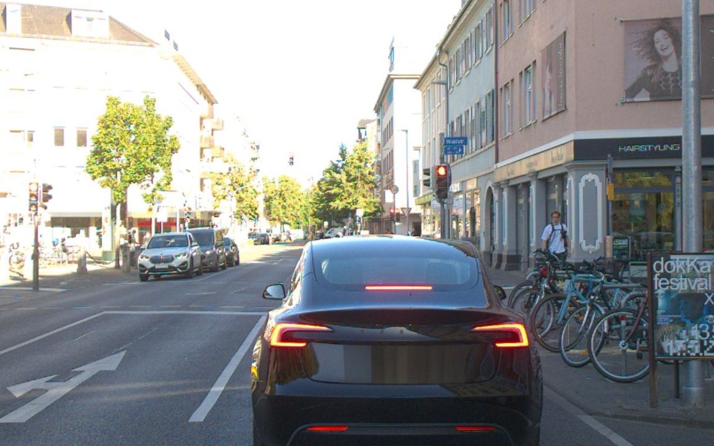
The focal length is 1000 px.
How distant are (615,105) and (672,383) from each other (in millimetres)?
18345

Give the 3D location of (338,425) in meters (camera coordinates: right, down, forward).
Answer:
(-0.10, 1.10, 5.67)

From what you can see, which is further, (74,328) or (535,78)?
(535,78)

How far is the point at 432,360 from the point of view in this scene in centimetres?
575

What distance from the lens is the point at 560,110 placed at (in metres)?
28.9

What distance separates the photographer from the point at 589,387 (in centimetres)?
960

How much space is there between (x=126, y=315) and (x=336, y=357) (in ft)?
44.3

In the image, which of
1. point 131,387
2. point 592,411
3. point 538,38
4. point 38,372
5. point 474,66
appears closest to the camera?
point 592,411

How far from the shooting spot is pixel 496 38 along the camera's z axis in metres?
39.7

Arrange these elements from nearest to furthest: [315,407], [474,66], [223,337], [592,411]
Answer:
[315,407] → [592,411] → [223,337] → [474,66]

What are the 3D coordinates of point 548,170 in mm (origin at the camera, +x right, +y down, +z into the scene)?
(5912, -1529, 30923)

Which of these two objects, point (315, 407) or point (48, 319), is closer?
point (315, 407)

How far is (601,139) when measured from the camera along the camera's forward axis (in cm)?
2713

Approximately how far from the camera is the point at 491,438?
18.6 feet

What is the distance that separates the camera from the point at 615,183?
27385mm

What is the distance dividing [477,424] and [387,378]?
571 mm

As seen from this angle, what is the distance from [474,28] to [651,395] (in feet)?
124

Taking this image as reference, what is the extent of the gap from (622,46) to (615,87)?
1071mm

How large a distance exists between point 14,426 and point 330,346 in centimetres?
347

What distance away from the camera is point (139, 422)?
26.2ft

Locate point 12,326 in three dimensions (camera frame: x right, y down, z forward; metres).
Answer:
(-5.92, 1.69, 17.22)

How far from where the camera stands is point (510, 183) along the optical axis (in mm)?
37246

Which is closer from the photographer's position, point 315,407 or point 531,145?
point 315,407
